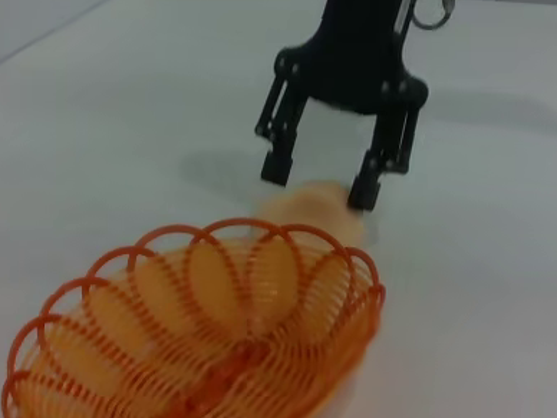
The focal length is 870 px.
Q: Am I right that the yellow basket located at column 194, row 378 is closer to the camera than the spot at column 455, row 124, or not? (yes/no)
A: Yes
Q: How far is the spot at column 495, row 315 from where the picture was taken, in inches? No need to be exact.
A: ~17 in
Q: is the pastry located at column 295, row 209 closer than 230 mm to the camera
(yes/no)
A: No
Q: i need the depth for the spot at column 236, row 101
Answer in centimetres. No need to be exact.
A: ~65 cm
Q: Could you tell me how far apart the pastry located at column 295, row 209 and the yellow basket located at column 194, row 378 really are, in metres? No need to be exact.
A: ~0.14 m
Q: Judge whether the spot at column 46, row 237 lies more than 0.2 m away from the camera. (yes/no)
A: Yes
